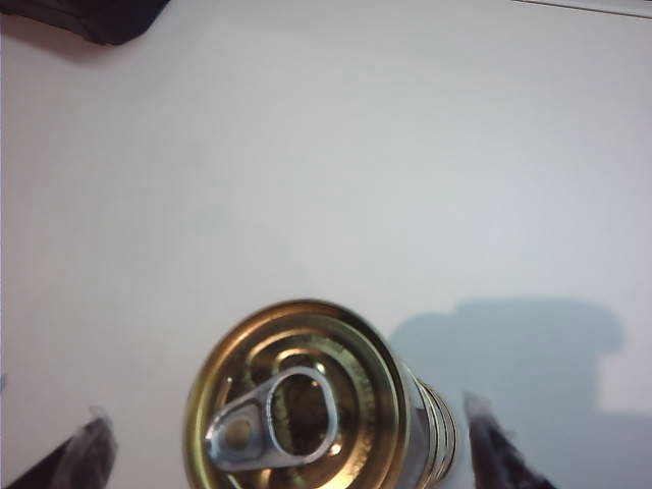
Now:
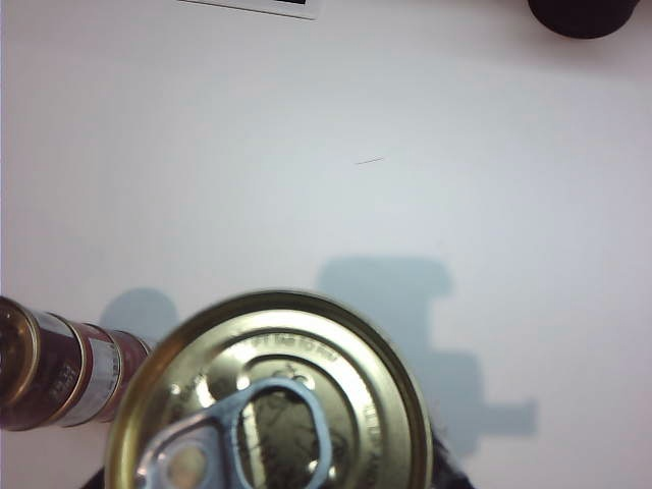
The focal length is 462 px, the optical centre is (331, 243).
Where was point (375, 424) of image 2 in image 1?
moved
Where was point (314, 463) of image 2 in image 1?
moved
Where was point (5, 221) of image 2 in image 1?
[290, 214]
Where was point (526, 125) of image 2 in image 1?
out of view
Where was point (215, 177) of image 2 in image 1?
[535, 203]
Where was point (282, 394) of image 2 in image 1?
moved
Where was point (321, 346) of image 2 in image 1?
moved
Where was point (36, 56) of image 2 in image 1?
[342, 50]
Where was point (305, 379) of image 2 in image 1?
moved
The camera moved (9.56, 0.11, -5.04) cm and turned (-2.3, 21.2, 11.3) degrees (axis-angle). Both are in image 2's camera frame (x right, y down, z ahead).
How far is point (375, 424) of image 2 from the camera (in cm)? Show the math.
In image 1: it moved, so can't triangulate
Depth by eye ≈ 7.5 cm
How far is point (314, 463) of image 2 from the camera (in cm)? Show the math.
In image 1: it moved, so can't triangulate
Depth by eye ≈ 7.3 cm
